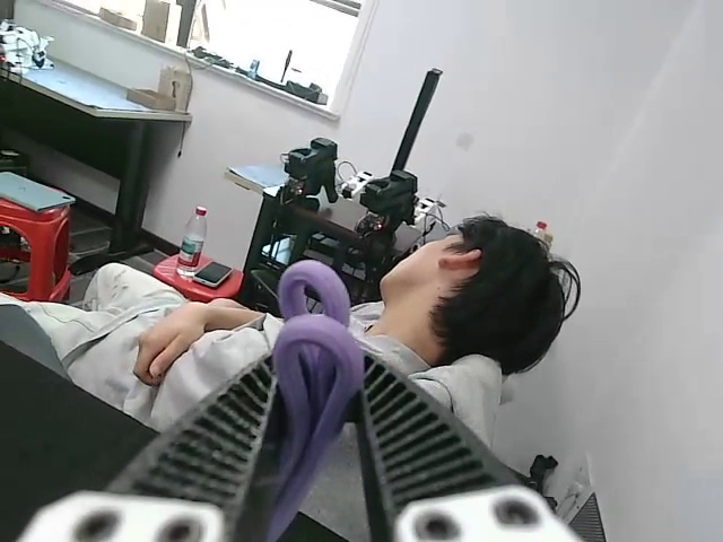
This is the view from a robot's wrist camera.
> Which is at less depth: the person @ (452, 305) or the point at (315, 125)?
the person @ (452, 305)
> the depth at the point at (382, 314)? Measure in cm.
77 cm
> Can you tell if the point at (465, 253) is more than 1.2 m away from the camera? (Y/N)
N
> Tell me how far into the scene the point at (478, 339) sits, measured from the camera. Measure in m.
0.70 m
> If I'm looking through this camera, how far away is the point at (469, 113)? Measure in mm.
2018 mm
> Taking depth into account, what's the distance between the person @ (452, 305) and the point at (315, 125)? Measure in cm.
172 cm
